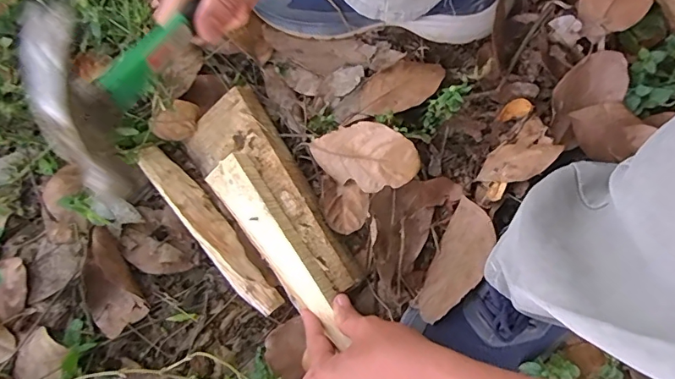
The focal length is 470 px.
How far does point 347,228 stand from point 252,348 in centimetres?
14.8

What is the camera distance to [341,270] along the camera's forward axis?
44.5 cm

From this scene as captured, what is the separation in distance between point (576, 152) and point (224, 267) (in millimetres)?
379

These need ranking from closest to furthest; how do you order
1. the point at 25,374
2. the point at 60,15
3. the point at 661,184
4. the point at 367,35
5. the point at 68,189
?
the point at 661,184
the point at 60,15
the point at 25,374
the point at 68,189
the point at 367,35

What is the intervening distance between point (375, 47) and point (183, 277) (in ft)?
1.07

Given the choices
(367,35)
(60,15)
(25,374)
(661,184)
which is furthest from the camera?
(367,35)

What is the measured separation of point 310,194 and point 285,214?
0.104 ft

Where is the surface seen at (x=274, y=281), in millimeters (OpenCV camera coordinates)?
(-63, 91, 472)

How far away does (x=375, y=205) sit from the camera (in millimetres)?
470

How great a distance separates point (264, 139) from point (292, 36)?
0.15 meters

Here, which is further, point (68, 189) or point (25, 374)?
point (68, 189)

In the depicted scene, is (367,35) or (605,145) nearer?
(605,145)

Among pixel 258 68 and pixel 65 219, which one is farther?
pixel 258 68

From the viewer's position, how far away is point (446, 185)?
0.49 meters

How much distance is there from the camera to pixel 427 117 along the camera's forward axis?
50.5 centimetres

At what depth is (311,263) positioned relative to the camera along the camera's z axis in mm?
442

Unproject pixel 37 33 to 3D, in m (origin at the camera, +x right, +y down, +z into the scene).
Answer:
(-0.139, -0.072, 0.220)

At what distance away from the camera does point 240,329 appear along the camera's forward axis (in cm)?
46.6

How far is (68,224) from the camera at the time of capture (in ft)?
1.57

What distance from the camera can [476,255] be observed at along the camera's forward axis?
43.0cm

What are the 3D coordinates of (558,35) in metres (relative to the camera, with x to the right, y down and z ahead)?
(0.231, -0.161, 0.496)

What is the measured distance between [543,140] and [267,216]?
0.927 feet

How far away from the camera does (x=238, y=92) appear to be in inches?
19.01
